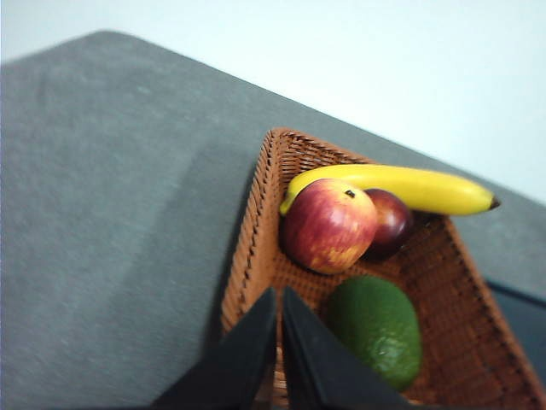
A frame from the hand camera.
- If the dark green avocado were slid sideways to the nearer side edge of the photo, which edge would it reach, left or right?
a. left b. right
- b. right
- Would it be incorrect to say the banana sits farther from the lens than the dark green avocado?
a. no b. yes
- a. no
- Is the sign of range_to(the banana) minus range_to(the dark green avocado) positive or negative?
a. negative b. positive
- b. positive
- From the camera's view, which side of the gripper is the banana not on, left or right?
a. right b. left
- b. left
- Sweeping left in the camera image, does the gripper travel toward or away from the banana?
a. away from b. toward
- a. away from
